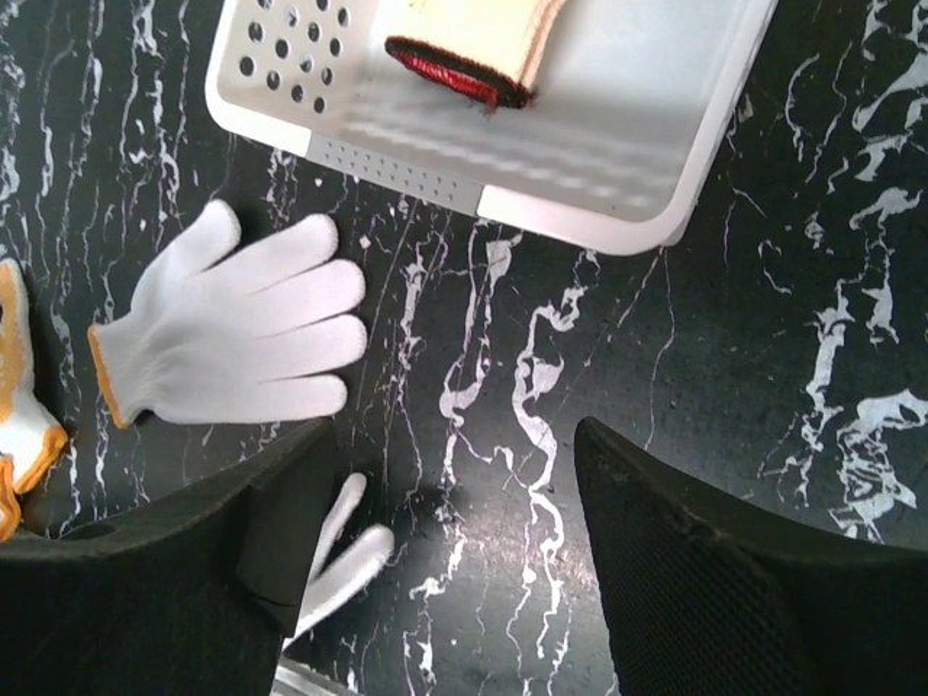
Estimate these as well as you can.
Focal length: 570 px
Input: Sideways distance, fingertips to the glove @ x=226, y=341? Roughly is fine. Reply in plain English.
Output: My estimate is 14 cm to the left.
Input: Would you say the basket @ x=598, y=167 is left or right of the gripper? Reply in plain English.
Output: For the basket, it's right.
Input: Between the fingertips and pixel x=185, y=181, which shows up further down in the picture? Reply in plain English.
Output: In the picture, the fingertips appear further down.
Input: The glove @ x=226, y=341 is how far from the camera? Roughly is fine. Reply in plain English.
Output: Approximately 35 cm.
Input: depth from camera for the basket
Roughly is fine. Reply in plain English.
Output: I'd estimate 25 cm.
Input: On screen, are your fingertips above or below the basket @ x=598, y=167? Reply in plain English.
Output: The fingertips appear below the basket @ x=598, y=167 in the image.
